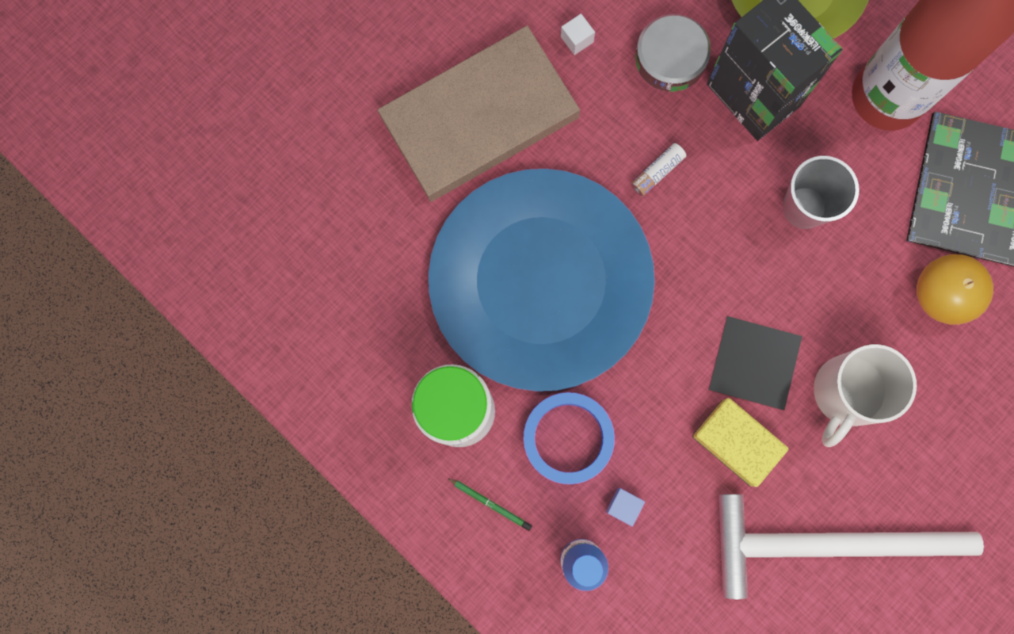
Q1. How far is the hammer at <822, 545> from where the picture was taken? Report lengths in cm.
A1. 108.6

Q2. What is the depth value of point <863, 93>? Report lengths in cm.
A2. 115.0

Q3. Can you estimate how far the hammer at <822, 545> is from the plate at <541, 280>? Report lengths in cm.
A3. 42.4

Q4. Find the distance between the plate at <541, 280> and the camera. Report lengths in cm.
A4. 115.9

Q5. How far is the mug at <864, 388> from me, looking through this camera? Report lengths in cm.
A5. 113.2

Q6. The tile at <755, 363>: more than 70 centimeters from the lens or not? Write 1 for yes and 0 for no.
A6. 1

